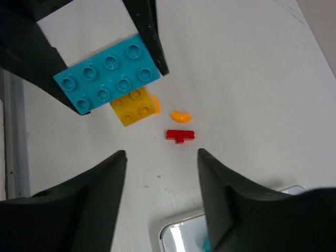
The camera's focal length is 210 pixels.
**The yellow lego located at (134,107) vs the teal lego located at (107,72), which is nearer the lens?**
teal lego

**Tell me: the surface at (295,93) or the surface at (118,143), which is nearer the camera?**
surface at (118,143)

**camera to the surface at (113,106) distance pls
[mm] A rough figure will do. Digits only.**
158

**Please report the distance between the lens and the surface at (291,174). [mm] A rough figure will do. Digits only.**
411

